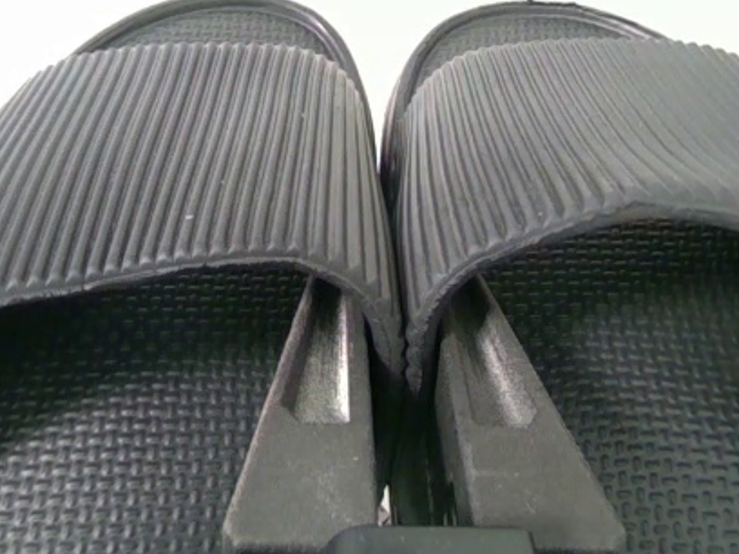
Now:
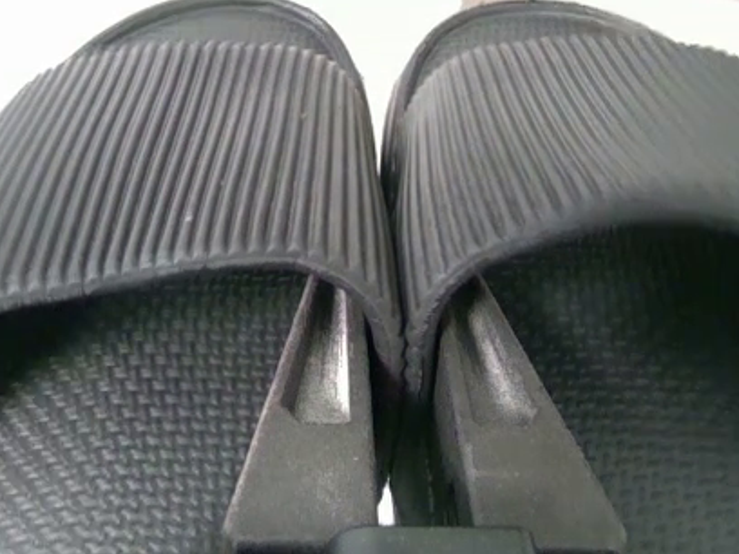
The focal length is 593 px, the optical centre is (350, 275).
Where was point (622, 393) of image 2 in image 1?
moved
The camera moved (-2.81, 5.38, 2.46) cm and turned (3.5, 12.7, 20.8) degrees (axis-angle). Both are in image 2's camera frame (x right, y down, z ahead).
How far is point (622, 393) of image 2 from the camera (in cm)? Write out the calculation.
In image 1: it moved, so can't triangulate
Depth by eye ≈ 10.8 cm
